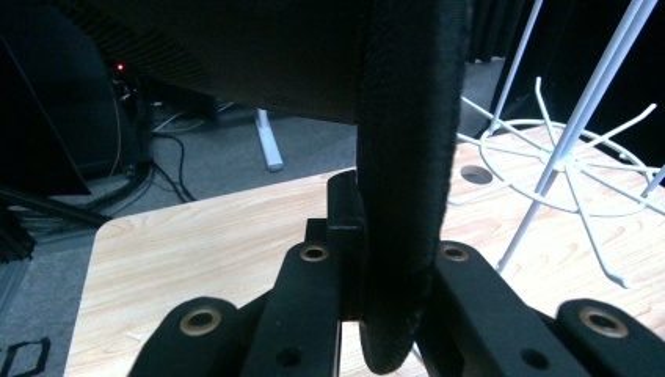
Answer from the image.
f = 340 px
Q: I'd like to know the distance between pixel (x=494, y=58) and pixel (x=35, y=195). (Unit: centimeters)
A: 239.9 cm.
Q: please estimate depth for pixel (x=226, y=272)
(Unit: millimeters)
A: 392 mm.
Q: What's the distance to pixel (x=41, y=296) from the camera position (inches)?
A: 40.3 in.
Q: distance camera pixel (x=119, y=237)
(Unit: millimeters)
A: 431 mm.
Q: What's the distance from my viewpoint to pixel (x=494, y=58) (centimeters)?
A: 214.2 cm.
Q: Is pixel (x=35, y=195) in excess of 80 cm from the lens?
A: Yes.
